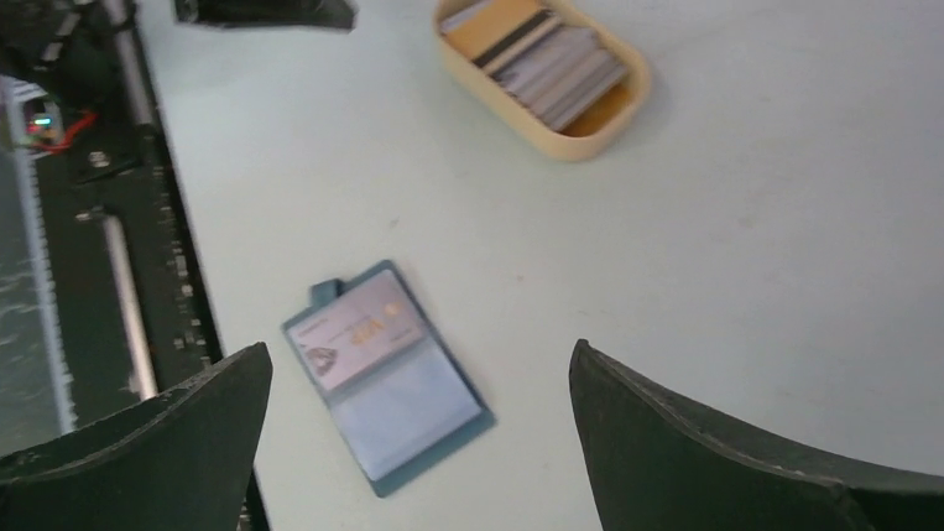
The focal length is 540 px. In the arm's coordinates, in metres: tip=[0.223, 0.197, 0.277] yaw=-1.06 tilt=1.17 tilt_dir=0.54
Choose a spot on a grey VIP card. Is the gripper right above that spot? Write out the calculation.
Grey VIP card: pixel (370, 324)
Spot straight below the gripper: (450, 416)
Error right in the picture ≈ -0.062 m
Error up in the picture ≈ 0.070 m
Picture right, in the arm's axes = (cos(yaw), sin(yaw)) = (cos(-1.06), sin(-1.06)) = (0.489, -0.872)
Picture up, in the arm's axes = (-sin(yaw), cos(yaw)) = (0.872, 0.489)
Move = error right × picture right + error up × picture up = -0.062 × (0.489, -0.872) + 0.070 × (0.872, 0.489) = (0.031, 0.088) m
New position = tip + move = (0.223, 0.197) + (0.031, 0.088) = (0.254, 0.285) m
Distance to move = √(0.031² + 0.088²) = 0.093 m
Lined up (within 0.02 m)? 0.093 ≥ 0.02, so no
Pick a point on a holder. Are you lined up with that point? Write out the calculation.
Holder: pixel (578, 142)
Spot straight below the gripper: (450, 416)
Error right in the picture ≈ 0.104 m
Error up in the picture ≈ 0.206 m
Picture right, in the arm's axes = (cos(yaw), sin(yaw)) = (cos(-1.06), sin(-1.06)) = (0.489, -0.872)
Picture up, in the arm's axes = (-sin(yaw), cos(yaw)) = (0.872, 0.489)
Move = error right × picture right + error up × picture up = 0.104 × (0.489, -0.872) + 0.206 × (0.872, 0.489) = (0.230, 0.010) m
New position = tip + move = (0.223, 0.197) + (0.230, 0.010) = (0.453, 0.207) m
Distance to move = √(0.230² + 0.010²) = 0.230 m
Lined up (within 0.02 m)? 0.230 ≥ 0.02, so no
